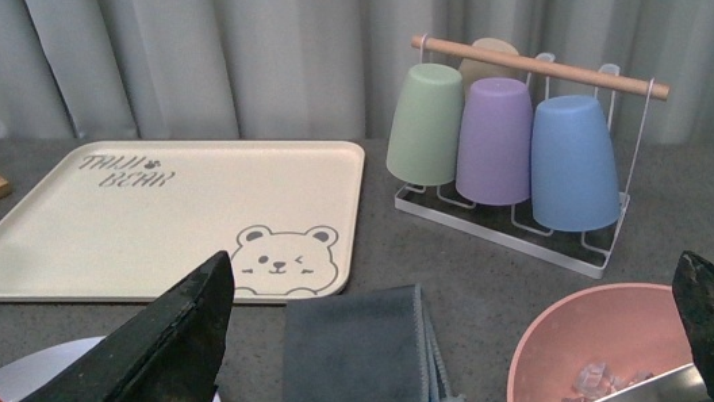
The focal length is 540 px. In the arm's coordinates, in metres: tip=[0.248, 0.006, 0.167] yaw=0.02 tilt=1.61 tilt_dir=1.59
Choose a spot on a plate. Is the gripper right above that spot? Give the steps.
Plate: pixel (20, 378)
Going straight down, the gripper lands: below the image
Offset right in the image ~ -0.299 m
Offset up in the image ~ 0.194 m
Image right, in the arm's axes = (cos(yaw), sin(yaw)) = (cos(0.02), sin(0.02)) = (1.000, 0.020)
Image up, in the arm's axes = (-sin(yaw), cos(yaw)) = (-0.020, 1.000)
Move = offset right * image right + offset up * image up = -0.299 * (1.000, 0.020) + 0.194 * (-0.020, 1.000) = (-0.303, 0.188) m
New position = tip + move = (0.248, 0.006) + (-0.303, 0.188) = (-0.055, 0.194) m
Length of the move = sqrt((-0.303)**2 + 0.188**2) = 0.357 m
Lined up (within 0.02 m)? 0.357 >= 0.02, so no
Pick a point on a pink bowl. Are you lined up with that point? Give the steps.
Pink bowl: pixel (624, 326)
Going straight down, the gripper lands: below the image
Offset right in the image ~ 0.145 m
Offset up in the image ~ 0.198 m
Image right, in the arm's axes = (cos(yaw), sin(yaw)) = (cos(0.02), sin(0.02)) = (1.000, 0.020)
Image up, in the arm's axes = (-sin(yaw), cos(yaw)) = (-0.020, 1.000)
Move = offset right * image right + offset up * image up = 0.145 * (1.000, 0.020) + 0.198 * (-0.020, 1.000) = (0.141, 0.201) m
New position = tip + move = (0.248, 0.006) + (0.141, 0.201) = (0.389, 0.207) m
Length of the move = sqrt(0.141**2 + 0.201**2) = 0.246 m
Lined up (within 0.02 m)? 0.246 >= 0.02, so no
